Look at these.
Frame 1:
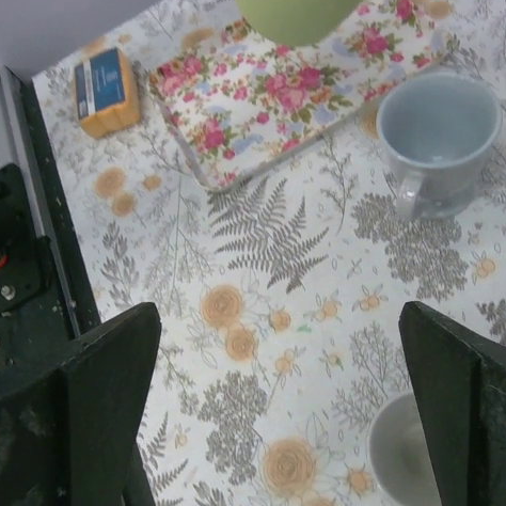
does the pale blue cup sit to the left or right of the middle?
right
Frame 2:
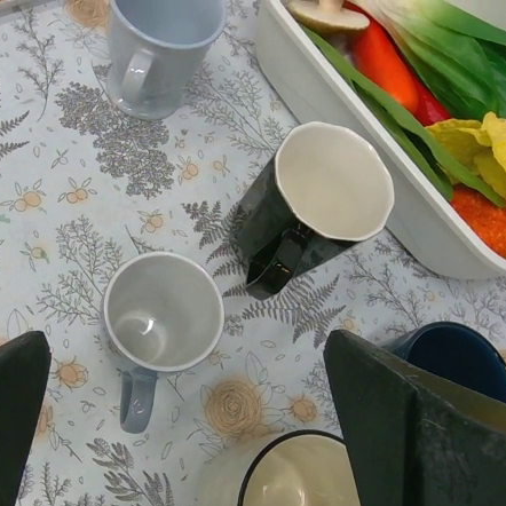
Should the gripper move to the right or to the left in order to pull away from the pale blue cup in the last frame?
right
